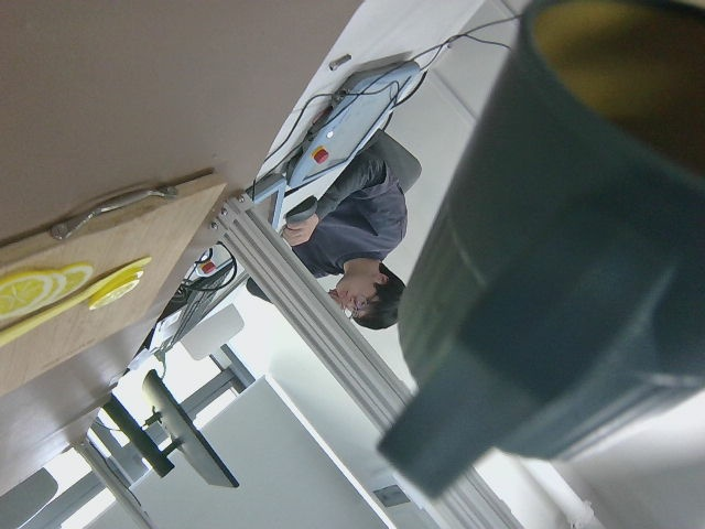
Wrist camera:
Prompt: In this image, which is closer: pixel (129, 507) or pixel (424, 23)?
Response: The nearer one is pixel (424, 23).

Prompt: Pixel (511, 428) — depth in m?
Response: Approximately 0.160 meters.

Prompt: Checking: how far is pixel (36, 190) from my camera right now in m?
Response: Estimated at 0.346 meters.

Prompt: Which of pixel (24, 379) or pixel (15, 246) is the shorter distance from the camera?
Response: It looks like pixel (15, 246) is nearer.

